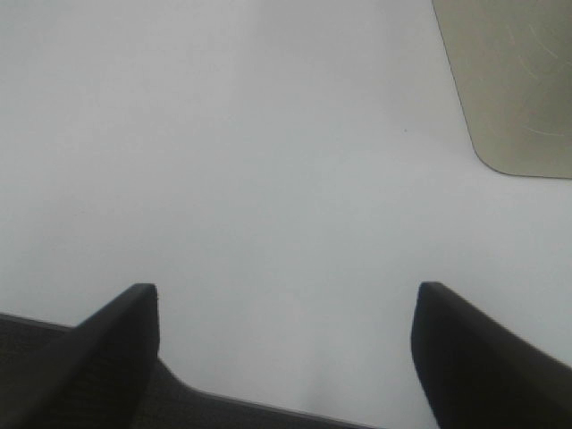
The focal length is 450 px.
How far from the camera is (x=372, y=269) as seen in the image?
36.8cm

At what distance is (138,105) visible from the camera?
42.9cm

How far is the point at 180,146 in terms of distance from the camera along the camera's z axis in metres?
0.411

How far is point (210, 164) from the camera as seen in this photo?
1.326 feet

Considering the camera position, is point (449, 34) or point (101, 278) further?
point (449, 34)

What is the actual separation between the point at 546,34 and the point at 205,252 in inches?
11.99

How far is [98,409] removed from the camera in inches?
3.32

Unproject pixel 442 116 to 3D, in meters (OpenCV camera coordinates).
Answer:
(0.163, -0.086, 0.469)

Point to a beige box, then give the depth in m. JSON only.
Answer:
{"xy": [514, 80], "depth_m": 0.380}

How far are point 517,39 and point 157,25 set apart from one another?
35.6cm

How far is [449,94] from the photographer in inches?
19.20

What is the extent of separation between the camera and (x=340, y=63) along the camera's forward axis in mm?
493

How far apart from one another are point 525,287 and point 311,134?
0.229m

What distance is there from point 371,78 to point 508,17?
0.477ft

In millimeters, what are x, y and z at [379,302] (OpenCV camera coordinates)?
(73, 81, 353)

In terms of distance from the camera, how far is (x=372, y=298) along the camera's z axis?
0.354 metres
